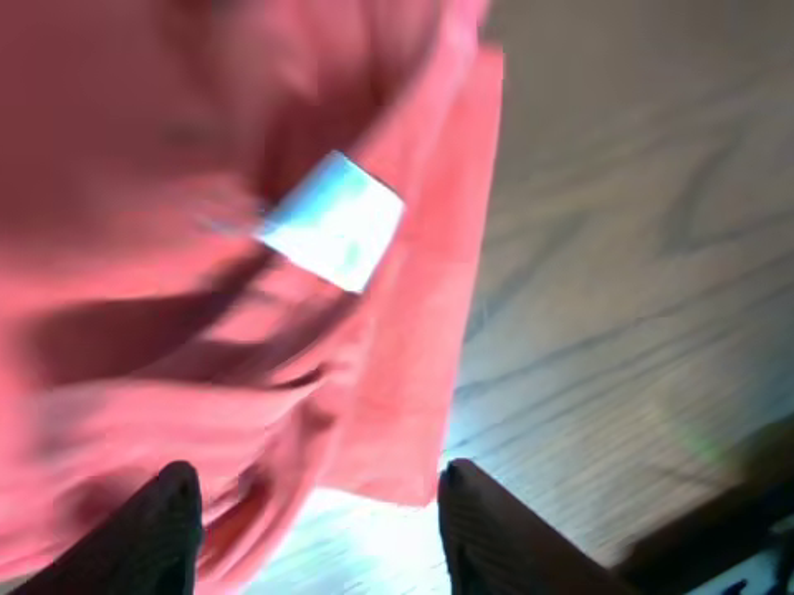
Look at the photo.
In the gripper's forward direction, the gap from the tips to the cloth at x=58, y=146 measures 5.0 inches.
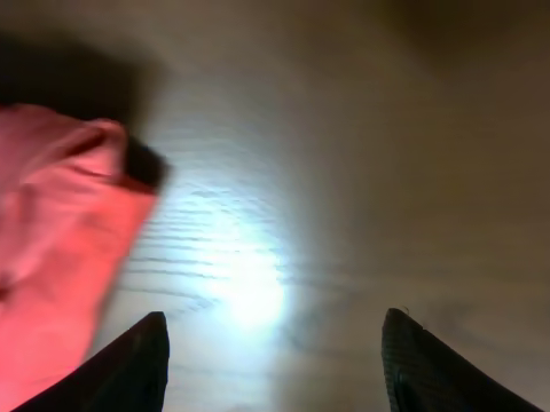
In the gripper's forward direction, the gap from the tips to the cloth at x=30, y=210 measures 2.9 inches.
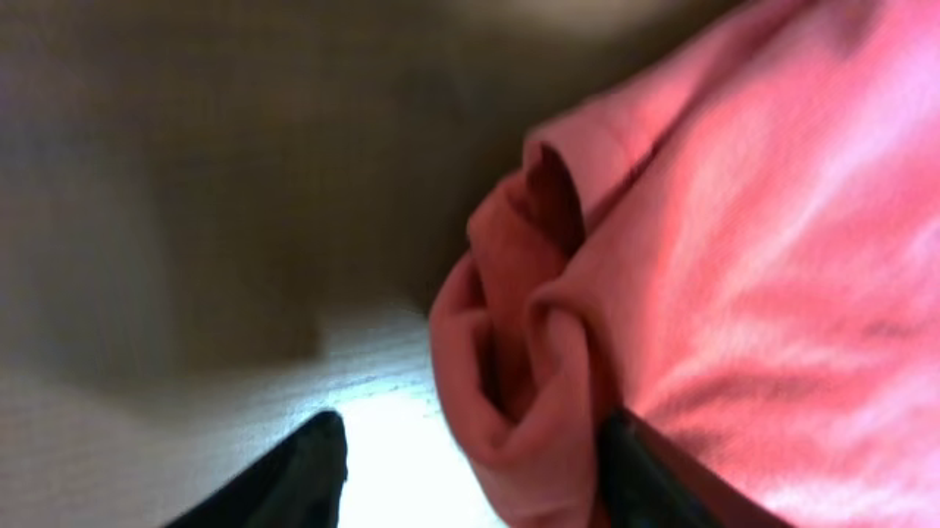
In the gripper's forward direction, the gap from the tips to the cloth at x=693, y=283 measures 1.5 inches.
